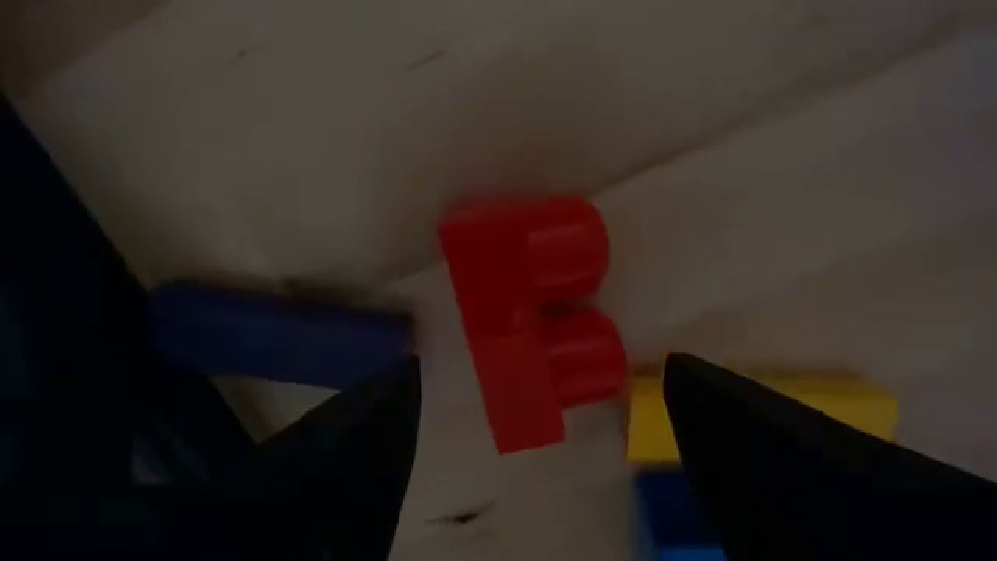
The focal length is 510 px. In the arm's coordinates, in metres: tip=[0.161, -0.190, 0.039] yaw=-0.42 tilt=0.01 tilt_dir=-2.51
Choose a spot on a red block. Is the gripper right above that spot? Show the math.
Red block: at (524, 246)
Where the gripper would land: (541, 325)
Error right in the image ~ -0.005 m
Error up in the image ~ 0.021 m
Image right, in the arm's axes = (cos(yaw), sin(yaw)) = (cos(-0.42), sin(-0.42)) = (0.913, -0.408)
Image up, in the arm's axes = (-sin(yaw), cos(yaw)) = (0.408, 0.913)
Move = error right * image right + error up * image up = -0.005 * (0.913, -0.408) + 0.021 * (0.408, 0.913) = (0.004, 0.021) m
Target = tip + move = (0.161, -0.190) + (0.004, 0.021) = (0.165, -0.169) m
Length of the move = sqrt(0.004**2 + 0.021**2) = 0.021 m
Lined up (within 0.02 m)? 0.021 >= 0.02, so no
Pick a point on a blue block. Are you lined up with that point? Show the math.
Blue block: at (226, 332)
Where the gripper would land: (541, 325)
Error right in the image ~ -0.093 m
Error up in the image ~ -0.010 m
Image right, in the arm's axes = (cos(yaw), sin(yaw)) = (cos(-0.42), sin(-0.42)) = (0.913, -0.408)
Image up, in the arm's axes = (-sin(yaw), cos(yaw)) = (0.408, 0.913)
Move = error right * image right + error up * image up = -0.093 * (0.913, -0.408) + (-0.010) * (0.408, 0.913) = (-0.089, 0.029) m
Target = tip + move = (0.161, -0.190) + (-0.089, 0.029) = (0.072, -0.161) m
Length of the move = sqrt((-0.089)**2 + 0.029**2) = 0.094 m
Lined up (within 0.02 m)? 0.094 >= 0.02, so no
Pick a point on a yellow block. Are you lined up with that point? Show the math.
Yellow block: at (852, 402)
Where the gripper would land: (541, 325)
Error right in the image ~ 0.090 m
Error up in the image ~ -0.025 m
Image right, in the arm's axes = (cos(yaw), sin(yaw)) = (cos(-0.42), sin(-0.42)) = (0.913, -0.408)
Image up, in the arm's axes = (-sin(yaw), cos(yaw)) = (0.408, 0.913)
Move = error right * image right + error up * image up = 0.090 * (0.913, -0.408) + (-0.025) * (0.408, 0.913) = (0.072, -0.060) m
Target = tip + move = (0.161, -0.190) + (0.072, -0.060) = (0.233, -0.250) m
Length of the move = sqrt(0.072**2 + (-0.060)**2) = 0.094 m
Lined up (within 0.02 m)? 0.094 >= 0.02, so no
